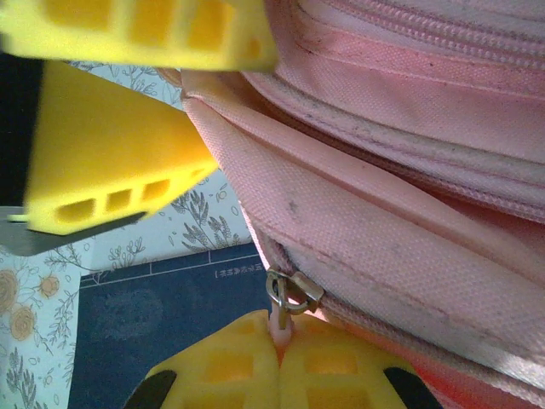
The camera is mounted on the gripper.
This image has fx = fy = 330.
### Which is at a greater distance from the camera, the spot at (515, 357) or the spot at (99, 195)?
the spot at (99, 195)

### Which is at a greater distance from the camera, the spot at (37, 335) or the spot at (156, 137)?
the spot at (37, 335)

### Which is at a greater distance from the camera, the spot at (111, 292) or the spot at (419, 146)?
the spot at (111, 292)

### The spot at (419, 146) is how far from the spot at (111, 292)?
approx. 9.7 in

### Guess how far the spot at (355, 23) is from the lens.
approx. 3.8 in

